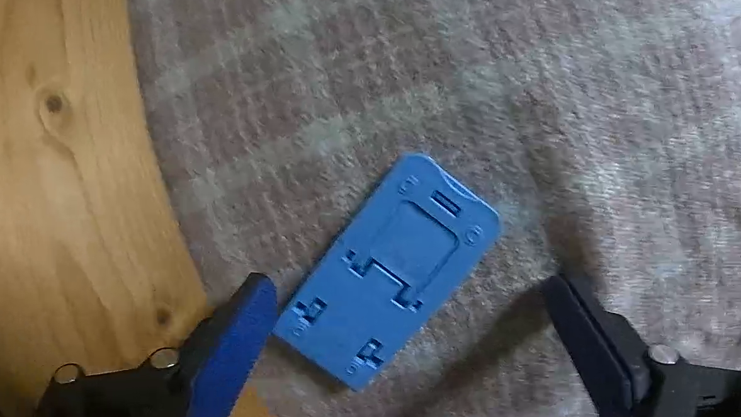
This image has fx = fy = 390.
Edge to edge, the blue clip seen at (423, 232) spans 3.5 centimeters.
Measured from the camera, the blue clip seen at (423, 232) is 10.6 centimeters away.
